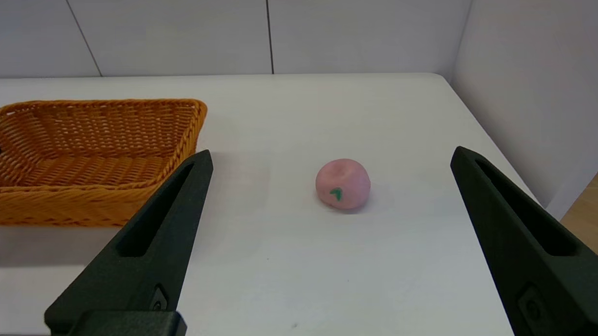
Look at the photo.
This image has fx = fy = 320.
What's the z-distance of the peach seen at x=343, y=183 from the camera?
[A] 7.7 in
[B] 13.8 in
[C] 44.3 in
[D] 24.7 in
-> [B]
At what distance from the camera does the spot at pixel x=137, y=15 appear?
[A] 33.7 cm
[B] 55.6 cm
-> [B]
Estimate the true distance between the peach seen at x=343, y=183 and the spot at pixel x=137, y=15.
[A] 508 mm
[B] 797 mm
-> [A]
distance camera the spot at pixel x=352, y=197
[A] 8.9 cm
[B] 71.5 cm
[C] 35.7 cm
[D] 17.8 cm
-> [C]
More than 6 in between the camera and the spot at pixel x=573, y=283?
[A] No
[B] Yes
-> [A]
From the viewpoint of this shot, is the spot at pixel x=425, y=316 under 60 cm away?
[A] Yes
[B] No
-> [A]
